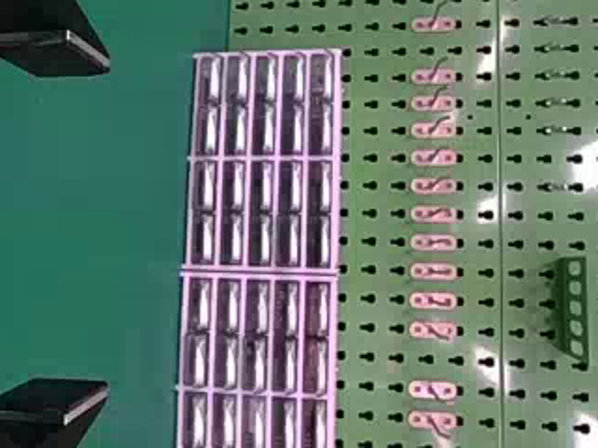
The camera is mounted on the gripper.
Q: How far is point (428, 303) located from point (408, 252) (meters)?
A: 0.092
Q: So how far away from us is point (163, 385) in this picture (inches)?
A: 21.1
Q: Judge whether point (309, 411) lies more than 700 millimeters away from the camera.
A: no
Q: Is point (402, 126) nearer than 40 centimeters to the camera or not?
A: no
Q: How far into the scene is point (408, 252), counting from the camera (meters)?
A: 0.698
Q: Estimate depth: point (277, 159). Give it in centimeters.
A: 58.5
